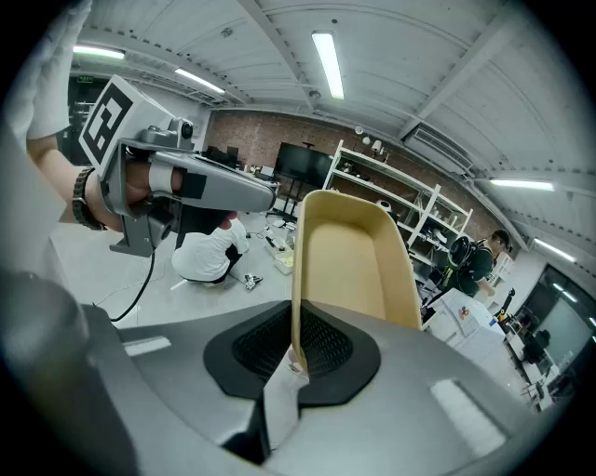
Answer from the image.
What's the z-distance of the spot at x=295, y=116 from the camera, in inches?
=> ~108in
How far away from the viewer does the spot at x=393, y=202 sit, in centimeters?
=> ~256cm
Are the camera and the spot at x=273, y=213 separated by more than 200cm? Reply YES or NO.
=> YES
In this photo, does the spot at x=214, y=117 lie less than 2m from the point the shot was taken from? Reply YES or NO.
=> NO
